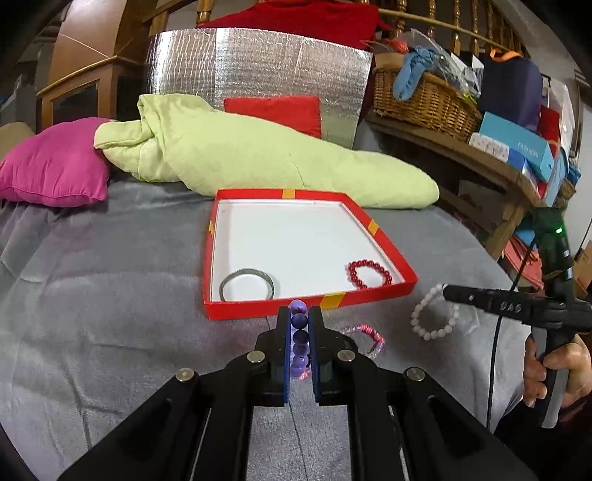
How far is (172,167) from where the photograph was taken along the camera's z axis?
35.6 cm

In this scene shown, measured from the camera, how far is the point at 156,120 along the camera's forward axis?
0.339 m

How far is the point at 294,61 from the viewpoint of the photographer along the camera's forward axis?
727 millimetres

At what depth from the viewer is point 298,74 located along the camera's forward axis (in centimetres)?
76.9

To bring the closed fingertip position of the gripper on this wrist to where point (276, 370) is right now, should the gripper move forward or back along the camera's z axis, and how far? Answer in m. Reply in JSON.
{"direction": "back", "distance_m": 0.061}

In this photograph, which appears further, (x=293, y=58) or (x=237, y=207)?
(x=293, y=58)

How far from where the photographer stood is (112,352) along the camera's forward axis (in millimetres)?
158

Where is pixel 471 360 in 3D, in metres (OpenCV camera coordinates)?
(0.229, 0.139, 0.206)

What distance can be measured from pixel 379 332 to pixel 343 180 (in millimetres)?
343

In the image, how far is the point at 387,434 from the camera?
0.039 m

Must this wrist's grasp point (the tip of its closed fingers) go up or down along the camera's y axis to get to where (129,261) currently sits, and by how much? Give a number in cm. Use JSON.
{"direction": "up", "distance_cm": 2.5}

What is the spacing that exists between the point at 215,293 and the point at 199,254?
0.085m

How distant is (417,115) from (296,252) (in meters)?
0.721

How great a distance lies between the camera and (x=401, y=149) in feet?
3.488

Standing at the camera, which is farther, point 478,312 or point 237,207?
point 237,207

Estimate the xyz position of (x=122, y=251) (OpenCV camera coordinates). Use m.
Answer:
(-0.268, -0.004, 0.278)

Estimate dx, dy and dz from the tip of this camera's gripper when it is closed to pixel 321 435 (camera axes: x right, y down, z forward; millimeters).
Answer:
(22, 116, 14)

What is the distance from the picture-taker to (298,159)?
0.434m

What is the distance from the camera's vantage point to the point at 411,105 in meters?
0.610

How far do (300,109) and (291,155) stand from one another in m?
0.577

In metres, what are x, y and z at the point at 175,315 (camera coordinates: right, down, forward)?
(-0.130, 0.066, 0.216)

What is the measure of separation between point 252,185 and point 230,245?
16.3 centimetres

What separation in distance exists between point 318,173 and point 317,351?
429 millimetres

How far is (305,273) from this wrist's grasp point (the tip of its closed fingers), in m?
0.163

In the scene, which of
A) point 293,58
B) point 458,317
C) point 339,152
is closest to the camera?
point 458,317

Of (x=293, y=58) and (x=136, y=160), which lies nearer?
(x=136, y=160)

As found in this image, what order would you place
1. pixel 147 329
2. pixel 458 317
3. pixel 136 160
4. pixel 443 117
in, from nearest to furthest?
pixel 147 329, pixel 458 317, pixel 136 160, pixel 443 117
